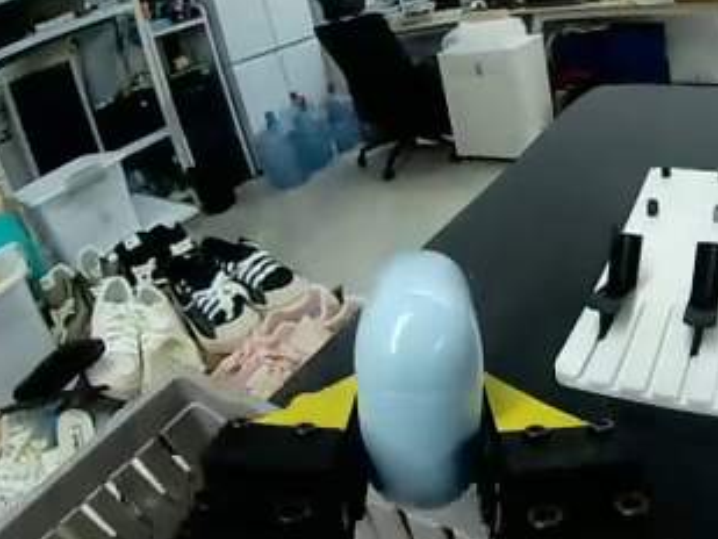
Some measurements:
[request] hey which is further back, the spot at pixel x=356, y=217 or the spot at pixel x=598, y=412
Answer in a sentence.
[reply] The spot at pixel x=356, y=217 lies farther out.
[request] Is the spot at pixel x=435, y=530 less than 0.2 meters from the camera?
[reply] Yes
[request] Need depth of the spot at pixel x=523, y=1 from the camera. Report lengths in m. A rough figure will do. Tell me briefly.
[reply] Looks like 2.6 meters.
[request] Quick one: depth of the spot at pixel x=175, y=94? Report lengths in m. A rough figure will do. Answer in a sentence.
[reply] It's 2.9 meters away.
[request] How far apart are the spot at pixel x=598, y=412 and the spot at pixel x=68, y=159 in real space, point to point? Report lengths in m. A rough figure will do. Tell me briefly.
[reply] Approximately 2.9 meters.
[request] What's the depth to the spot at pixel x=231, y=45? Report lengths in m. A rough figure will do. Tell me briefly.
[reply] About 2.9 meters.
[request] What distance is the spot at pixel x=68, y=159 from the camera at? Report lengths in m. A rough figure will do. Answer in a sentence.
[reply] The spot at pixel x=68, y=159 sits about 2.4 meters away.
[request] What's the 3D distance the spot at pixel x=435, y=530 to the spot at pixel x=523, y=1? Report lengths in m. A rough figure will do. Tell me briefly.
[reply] Close to 3.1 meters.
